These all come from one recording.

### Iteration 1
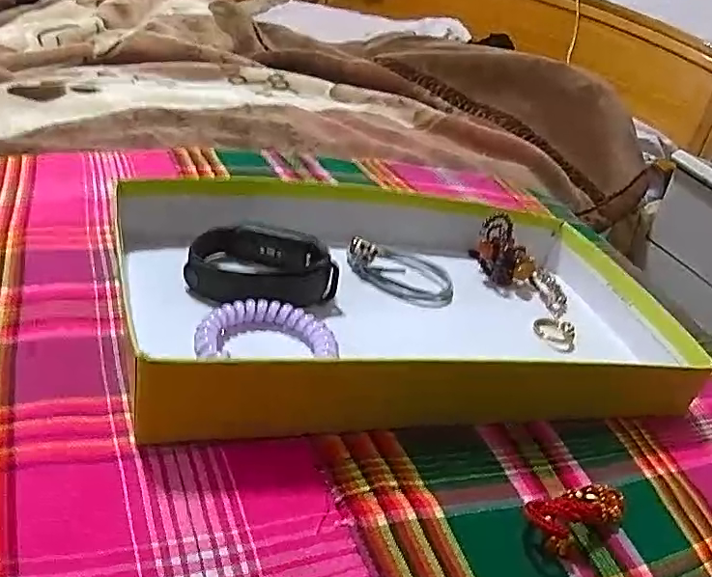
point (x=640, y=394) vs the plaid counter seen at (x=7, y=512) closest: plaid counter seen at (x=7, y=512)
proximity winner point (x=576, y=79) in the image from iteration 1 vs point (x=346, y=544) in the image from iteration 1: point (x=346, y=544) in the image from iteration 1
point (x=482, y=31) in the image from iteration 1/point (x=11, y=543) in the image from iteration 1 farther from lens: point (x=482, y=31) in the image from iteration 1

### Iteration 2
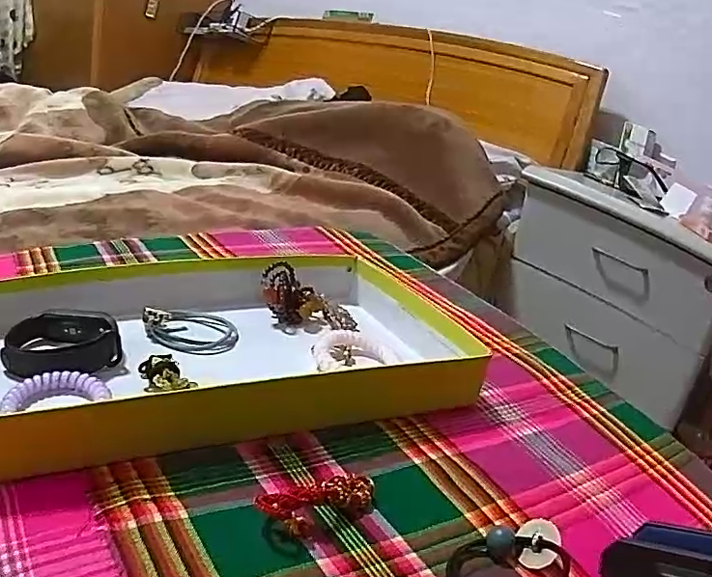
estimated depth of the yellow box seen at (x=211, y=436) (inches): 10
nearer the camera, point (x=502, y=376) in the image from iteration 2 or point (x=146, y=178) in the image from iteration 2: point (x=502, y=376) in the image from iteration 2
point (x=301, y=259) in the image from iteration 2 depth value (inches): 17
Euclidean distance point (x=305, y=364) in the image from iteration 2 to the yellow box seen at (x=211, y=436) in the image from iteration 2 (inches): 4
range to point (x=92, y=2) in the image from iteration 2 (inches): 71
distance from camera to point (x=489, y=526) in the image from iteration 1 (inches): 7
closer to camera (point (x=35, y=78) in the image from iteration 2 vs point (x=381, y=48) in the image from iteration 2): point (x=381, y=48) in the image from iteration 2
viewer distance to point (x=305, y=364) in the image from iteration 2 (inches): 13
